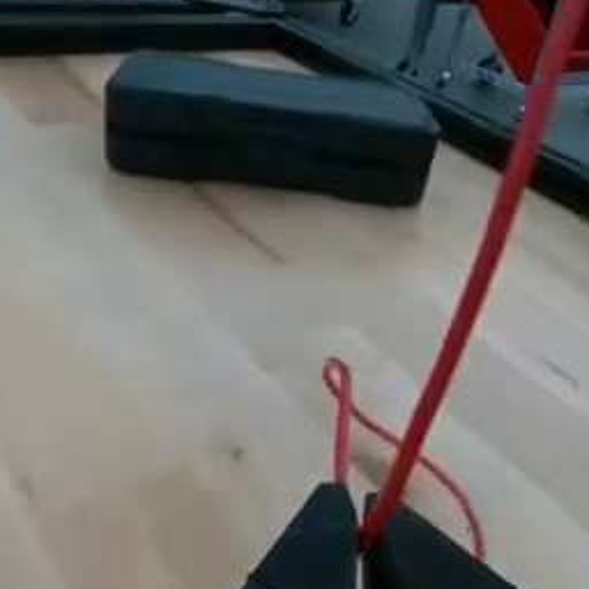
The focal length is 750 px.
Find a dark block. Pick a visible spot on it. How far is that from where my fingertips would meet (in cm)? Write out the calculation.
Where the fingertips would meet: pixel (361, 519), depth ≈ 10.9 cm
Dark block: pixel (268, 125), depth ≈ 34.4 cm
Forward = object depth - fingertip depth = 34.4 - 10.9 = 23.5 cm
Right of the fingertips ≈ -2.0 cm
Down from the fingertips ≈ -14.2 cm
Distance = sqrt(forward^2 + right^2 + down^2) = sqrt(23.5^2 + (-2.0)^2 + (-14.2)^2) = 27.5 cm
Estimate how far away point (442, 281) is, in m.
0.313
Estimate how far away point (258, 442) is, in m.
0.219
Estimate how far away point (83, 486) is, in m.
0.196
